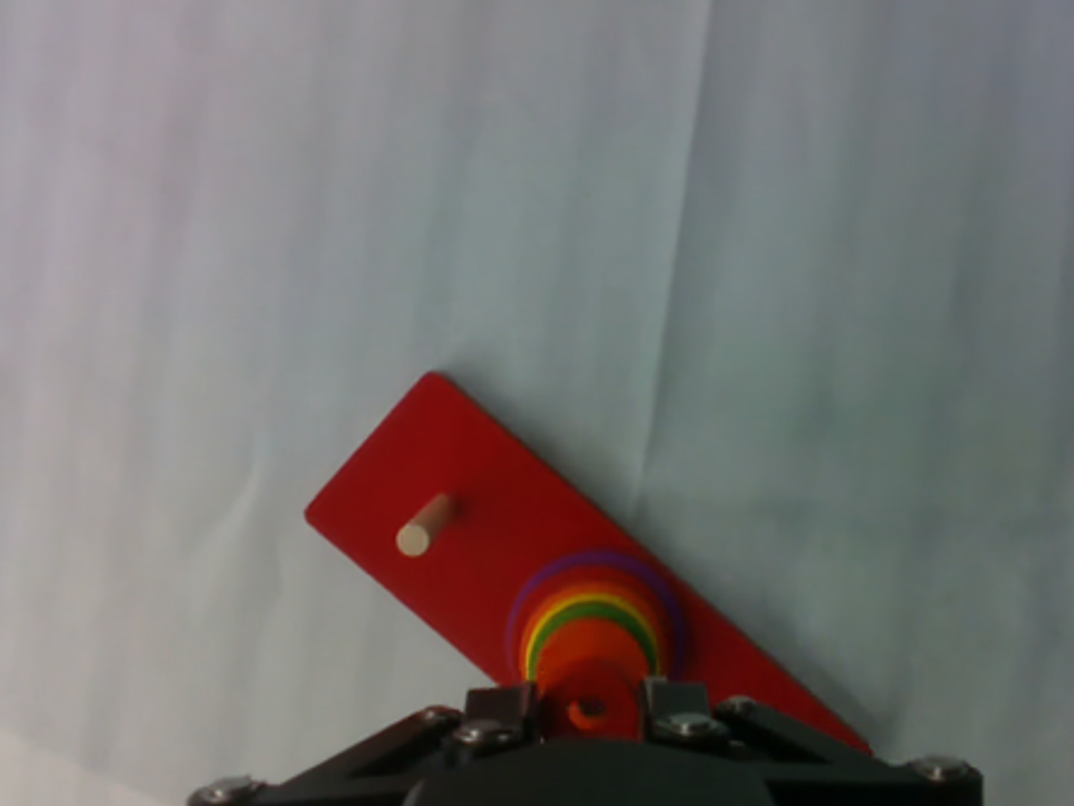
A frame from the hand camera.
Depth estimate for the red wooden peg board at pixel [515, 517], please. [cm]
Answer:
32.1 centimetres
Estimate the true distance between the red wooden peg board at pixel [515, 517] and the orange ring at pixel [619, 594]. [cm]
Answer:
4.2 centimetres
